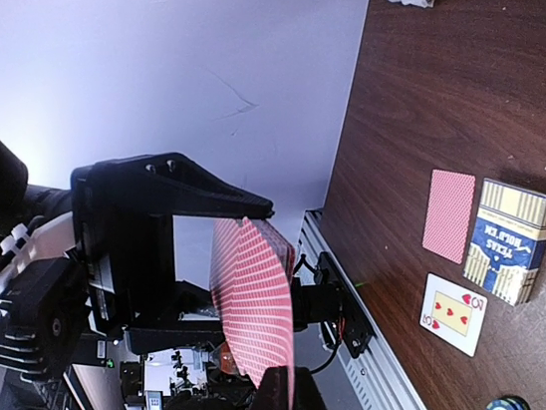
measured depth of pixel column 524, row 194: 20.8 cm
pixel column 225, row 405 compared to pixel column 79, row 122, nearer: Pixel column 79, row 122
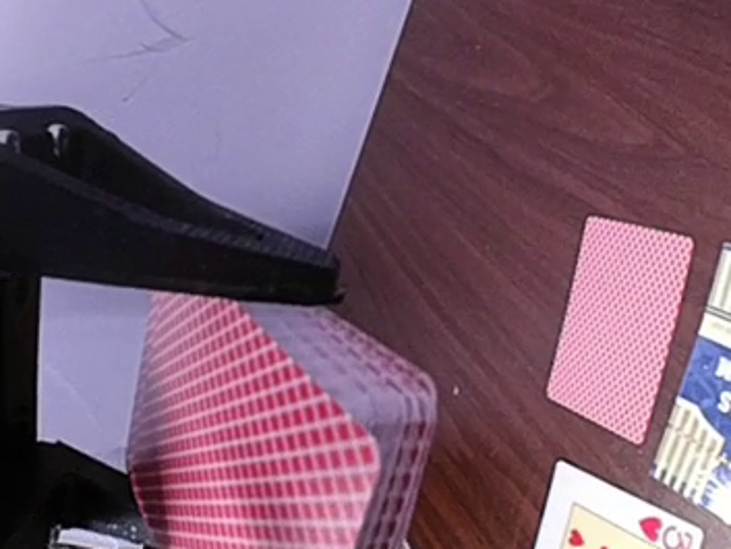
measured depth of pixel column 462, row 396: 38.7 cm
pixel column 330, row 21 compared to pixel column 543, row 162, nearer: Pixel column 543, row 162
